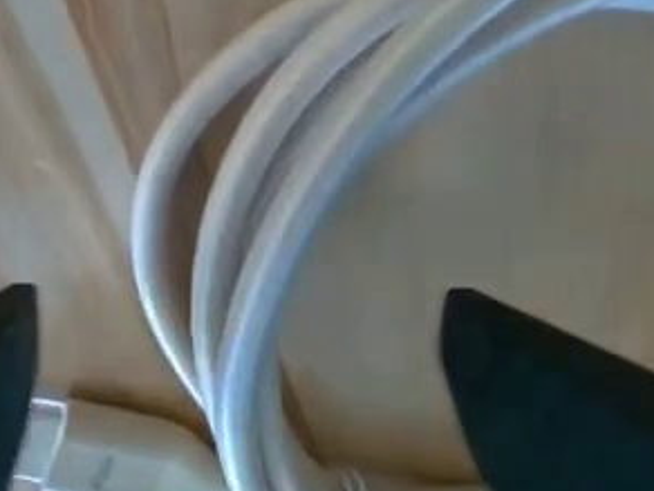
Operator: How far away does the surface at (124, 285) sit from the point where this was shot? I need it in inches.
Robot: 5.1 inches
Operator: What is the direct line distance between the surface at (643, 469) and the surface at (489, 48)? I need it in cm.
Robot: 5.8 centimeters
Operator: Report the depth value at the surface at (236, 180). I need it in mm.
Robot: 110 millimeters
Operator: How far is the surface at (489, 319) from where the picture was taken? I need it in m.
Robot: 0.100 meters
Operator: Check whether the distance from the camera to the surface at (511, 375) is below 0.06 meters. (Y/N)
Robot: N
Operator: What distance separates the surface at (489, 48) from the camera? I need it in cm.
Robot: 10.6 centimeters
